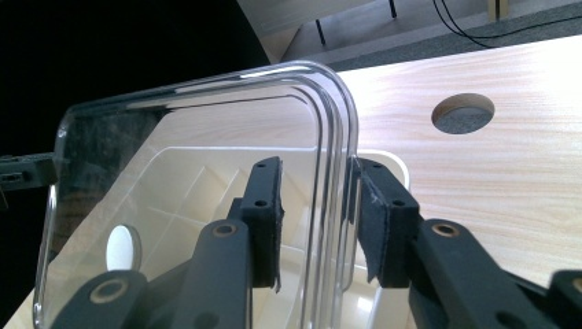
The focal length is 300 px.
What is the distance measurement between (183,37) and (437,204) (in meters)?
1.339

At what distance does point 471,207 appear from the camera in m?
0.216

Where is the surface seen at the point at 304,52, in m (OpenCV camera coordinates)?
(0.083, -0.683, 1.825)

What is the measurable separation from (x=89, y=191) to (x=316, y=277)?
26.2cm

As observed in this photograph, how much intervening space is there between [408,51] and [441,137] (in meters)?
1.252

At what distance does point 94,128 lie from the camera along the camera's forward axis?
0.260m

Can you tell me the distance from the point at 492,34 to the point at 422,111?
3.862ft

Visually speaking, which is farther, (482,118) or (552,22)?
(552,22)

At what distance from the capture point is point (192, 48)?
1.316 m

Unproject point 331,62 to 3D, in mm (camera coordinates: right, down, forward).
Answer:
(221, -550, 1610)

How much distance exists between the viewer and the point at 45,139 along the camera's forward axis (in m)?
1.007

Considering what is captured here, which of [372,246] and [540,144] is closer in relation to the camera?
[372,246]

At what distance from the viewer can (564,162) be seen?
8.00 inches

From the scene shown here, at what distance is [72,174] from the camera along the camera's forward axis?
269mm

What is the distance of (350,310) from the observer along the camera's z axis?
0.213 meters

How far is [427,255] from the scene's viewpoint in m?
0.063

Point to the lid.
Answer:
(192, 137)

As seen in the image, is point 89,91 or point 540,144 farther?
point 89,91
